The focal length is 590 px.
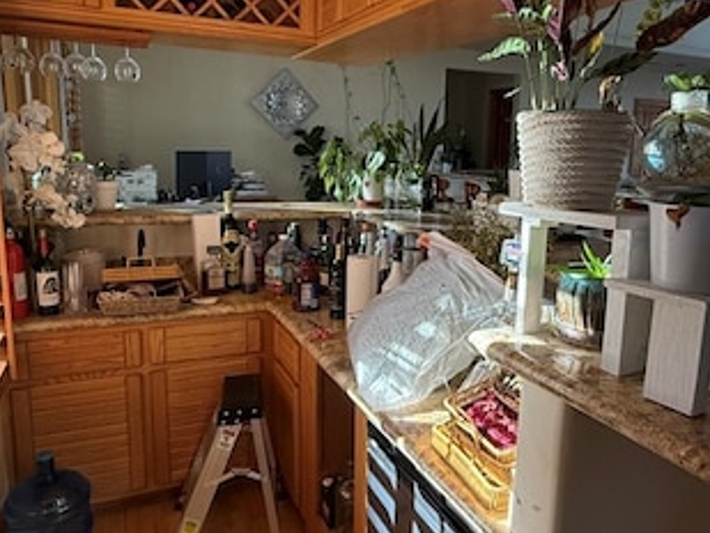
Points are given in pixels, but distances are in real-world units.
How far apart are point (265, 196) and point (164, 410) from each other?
4.63m

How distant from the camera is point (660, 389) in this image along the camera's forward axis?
2.44ft

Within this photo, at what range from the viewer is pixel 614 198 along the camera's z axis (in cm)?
93

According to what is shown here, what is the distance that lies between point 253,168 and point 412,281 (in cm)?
581

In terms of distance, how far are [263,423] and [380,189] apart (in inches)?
40.8

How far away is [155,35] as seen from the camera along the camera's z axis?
2512 mm

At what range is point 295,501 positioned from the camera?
2.41m

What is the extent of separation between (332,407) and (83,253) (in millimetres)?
1243

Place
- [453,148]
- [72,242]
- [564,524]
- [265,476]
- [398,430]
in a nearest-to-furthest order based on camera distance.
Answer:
1. [564,524]
2. [398,430]
3. [265,476]
4. [72,242]
5. [453,148]

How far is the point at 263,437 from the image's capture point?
222 cm

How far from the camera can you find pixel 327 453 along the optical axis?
2.12m

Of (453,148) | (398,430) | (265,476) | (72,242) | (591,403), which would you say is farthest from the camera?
(453,148)

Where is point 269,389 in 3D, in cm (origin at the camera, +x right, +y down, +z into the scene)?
(-34, 51, 256)

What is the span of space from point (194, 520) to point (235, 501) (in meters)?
0.45

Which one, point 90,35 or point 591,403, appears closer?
point 591,403

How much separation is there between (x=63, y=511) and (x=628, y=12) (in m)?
5.69

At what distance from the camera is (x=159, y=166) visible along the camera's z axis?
6.82 m

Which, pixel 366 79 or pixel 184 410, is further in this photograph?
pixel 366 79

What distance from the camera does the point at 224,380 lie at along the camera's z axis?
2.49m

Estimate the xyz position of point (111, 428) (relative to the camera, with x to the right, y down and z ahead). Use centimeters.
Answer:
(-92, 62, 240)

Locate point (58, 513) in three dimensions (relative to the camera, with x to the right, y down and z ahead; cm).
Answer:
(-96, 80, 206)

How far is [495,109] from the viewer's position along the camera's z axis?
8278 millimetres

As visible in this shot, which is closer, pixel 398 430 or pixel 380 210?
pixel 398 430
